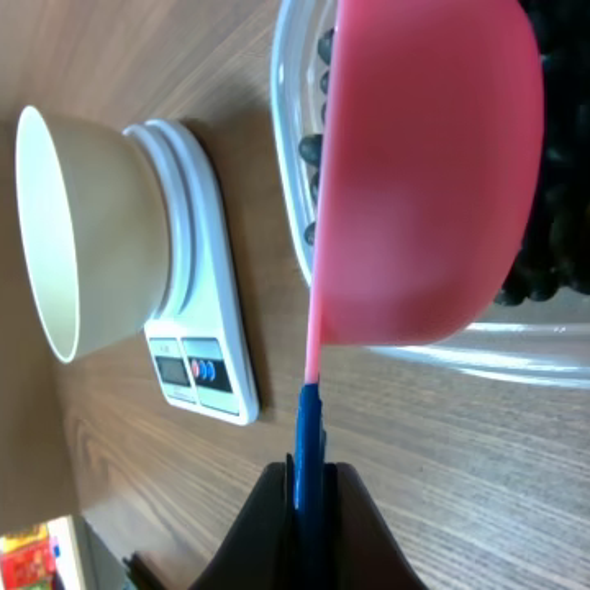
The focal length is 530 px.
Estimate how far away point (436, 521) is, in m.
0.244
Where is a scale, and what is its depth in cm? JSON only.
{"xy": [192, 330], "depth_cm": 37.5}
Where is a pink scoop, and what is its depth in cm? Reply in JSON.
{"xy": [436, 82], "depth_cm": 8.4}
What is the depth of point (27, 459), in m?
1.010
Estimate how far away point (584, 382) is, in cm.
10.3
